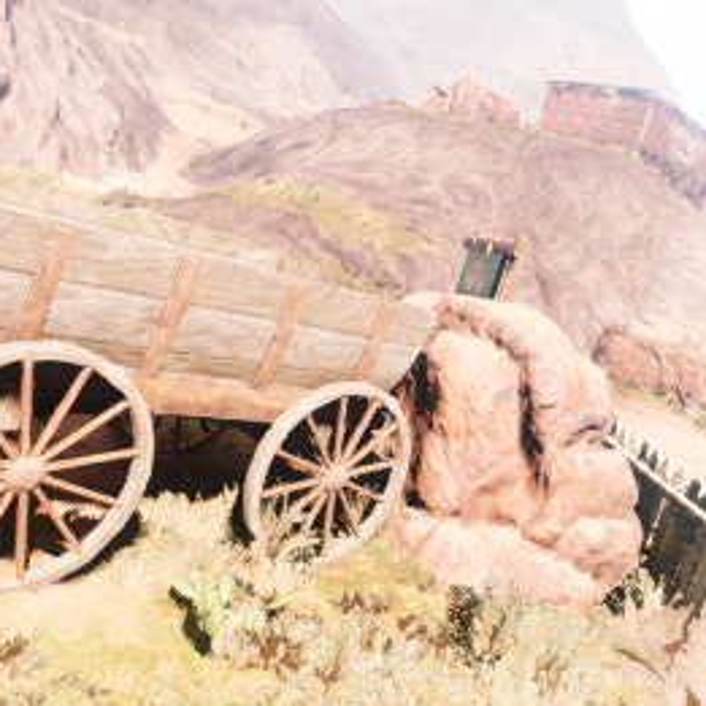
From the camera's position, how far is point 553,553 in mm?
5686

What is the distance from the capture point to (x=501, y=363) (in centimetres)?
553

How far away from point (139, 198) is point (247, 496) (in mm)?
28181

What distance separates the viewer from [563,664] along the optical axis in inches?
168

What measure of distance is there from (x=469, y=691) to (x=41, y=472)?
215 cm

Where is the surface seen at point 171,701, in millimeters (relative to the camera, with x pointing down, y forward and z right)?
(1306, 3407, -661)

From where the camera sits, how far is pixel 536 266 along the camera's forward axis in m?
30.5

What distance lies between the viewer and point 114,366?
13.1ft

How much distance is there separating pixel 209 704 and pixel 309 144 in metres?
35.2

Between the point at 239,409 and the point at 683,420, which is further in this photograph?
the point at 683,420

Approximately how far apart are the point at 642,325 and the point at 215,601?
21193 mm

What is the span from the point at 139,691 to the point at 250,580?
124 cm

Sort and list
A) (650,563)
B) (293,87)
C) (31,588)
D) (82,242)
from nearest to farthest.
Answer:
1. (82,242)
2. (31,588)
3. (650,563)
4. (293,87)

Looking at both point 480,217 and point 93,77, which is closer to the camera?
point 480,217

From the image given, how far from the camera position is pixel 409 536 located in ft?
18.0

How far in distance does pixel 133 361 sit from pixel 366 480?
1.94m

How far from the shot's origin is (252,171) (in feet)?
117

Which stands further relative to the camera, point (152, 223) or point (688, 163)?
point (688, 163)

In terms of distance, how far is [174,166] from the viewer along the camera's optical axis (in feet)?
137

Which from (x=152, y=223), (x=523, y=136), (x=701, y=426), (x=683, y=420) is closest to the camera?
(x=152, y=223)

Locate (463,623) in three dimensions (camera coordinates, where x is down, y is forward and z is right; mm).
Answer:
(1461, 4720, 623)

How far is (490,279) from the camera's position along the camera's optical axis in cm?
908

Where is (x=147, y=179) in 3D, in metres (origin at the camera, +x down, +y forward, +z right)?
(-7.40, 37.55, -8.48)
